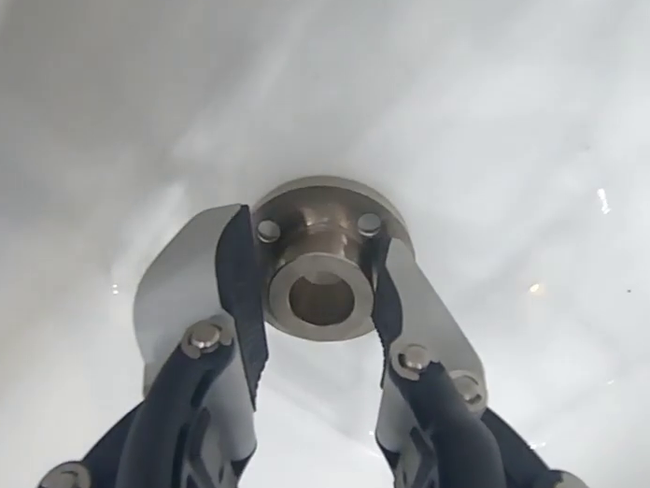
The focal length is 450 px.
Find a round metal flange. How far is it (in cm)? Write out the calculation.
Pixel: (315, 225)
Edges: (325, 176), (345, 339)
Size in pixels = sqrt((345 - 325)**2 + (339 - 176)**2) = 164 px
Physical size ~ 5.0 cm
Distance = focal length * physical size / size in pixels = 450 * 5.0 / 164 = 13.7 cm
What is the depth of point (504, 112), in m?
0.12
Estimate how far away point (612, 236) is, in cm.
13.7
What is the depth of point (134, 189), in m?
0.14
